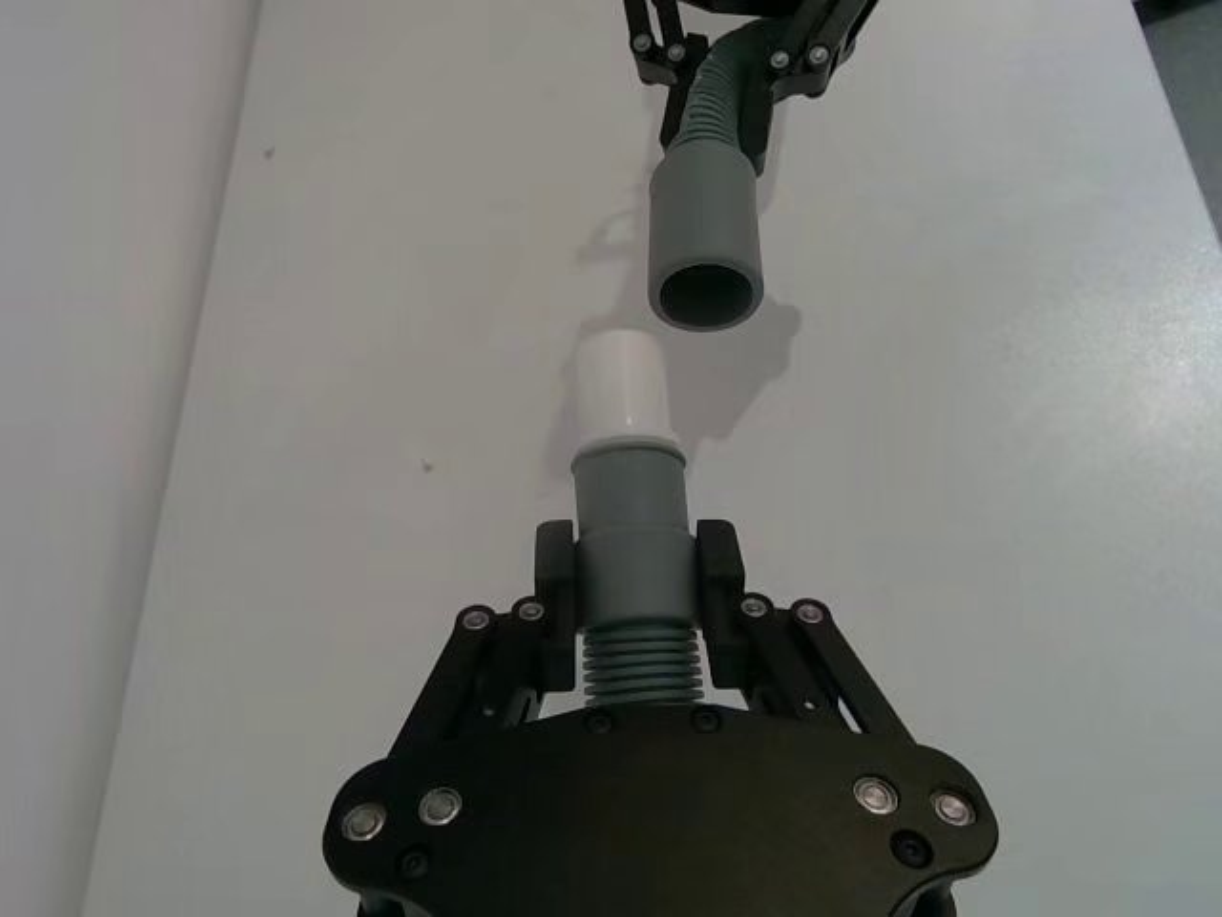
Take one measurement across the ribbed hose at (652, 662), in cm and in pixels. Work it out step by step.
True span ≈ 2.3 cm
Opposite edges: (585, 664), (697, 662)
Span in the image = sqrt((697 - 585)^2 + (664 - 662)^2) = 112 px
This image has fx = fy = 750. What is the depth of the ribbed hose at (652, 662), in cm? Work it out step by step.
Depth = focal length * true span / span in the image = 750 * 2.3 / 112 = 15.4 cm
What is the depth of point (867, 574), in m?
0.272
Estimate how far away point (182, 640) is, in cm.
37.3
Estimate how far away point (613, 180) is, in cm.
38.4
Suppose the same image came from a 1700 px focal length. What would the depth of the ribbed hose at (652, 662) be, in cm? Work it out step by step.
Depth = focal length * true span / span in the image = 1700 * 2.3 / 112 = 34.9 cm
